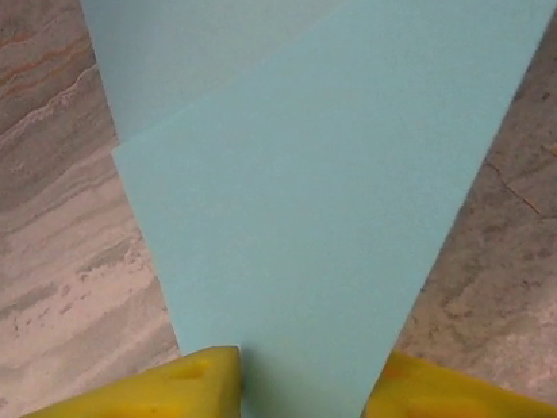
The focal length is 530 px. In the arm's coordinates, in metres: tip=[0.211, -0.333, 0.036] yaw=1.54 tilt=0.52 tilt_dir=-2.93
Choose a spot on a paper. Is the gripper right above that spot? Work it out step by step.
Paper: pixel (298, 184)
Spot straight below the gripper: (289, 375)
Offset right in the picture ≈ 0.002 m
Offset up in the picture ≈ 0.033 m
Picture right, in the arm's axes = (cos(yaw), sin(yaw)) = (cos(1.54), sin(1.54)) = (0.031, 1.000)
Picture up, in the arm's axes = (-sin(yaw), cos(yaw)) = (-1.000, 0.031)
Move = offset right × picture right + offset up × picture up = 0.002 × (0.031, 1.000) + 0.033 × (-1.000, 0.031) = (-0.033, 0.003) m
Goal = tip + move = (0.211, -0.333) + (-0.033, 0.003) = (0.178, -0.330) m
Length of the move = √((-0.033)² + 0.003²) = 0.033 m
Lined up (within 0.02 m)? 0.033 ≥ 0.02, so no
